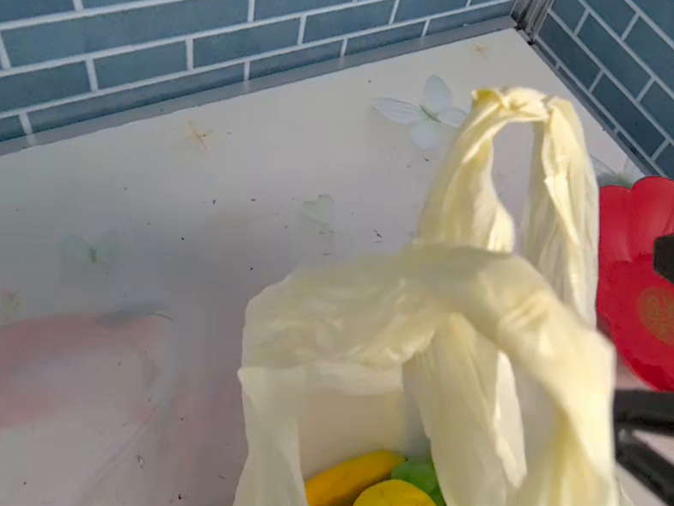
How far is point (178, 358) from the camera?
0.446 metres

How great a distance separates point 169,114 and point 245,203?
0.113 m

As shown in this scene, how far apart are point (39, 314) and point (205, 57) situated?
0.278 metres

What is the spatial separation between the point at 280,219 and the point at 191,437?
0.612 feet

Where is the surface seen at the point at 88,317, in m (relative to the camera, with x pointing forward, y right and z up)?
(0.451, -0.181, -0.044)

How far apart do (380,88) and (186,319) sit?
12.52 inches

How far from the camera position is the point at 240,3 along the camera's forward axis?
56.1cm

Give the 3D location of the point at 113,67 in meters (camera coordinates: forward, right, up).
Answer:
(0.539, -0.196, 0.155)

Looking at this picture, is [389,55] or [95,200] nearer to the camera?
[95,200]

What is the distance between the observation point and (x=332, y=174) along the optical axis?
0.559m

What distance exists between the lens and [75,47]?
50.4cm

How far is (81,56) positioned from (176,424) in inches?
11.87

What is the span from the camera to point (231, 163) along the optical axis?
54.2 cm

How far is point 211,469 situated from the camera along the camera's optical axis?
0.413 m

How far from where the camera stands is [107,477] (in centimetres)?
40.1

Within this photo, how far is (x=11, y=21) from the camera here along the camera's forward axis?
459 mm

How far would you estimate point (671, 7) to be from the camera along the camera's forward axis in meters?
0.625

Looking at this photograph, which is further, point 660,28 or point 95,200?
point 660,28

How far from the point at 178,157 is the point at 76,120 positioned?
4.11 inches

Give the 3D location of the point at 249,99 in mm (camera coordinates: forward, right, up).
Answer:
(584, -83, 142)
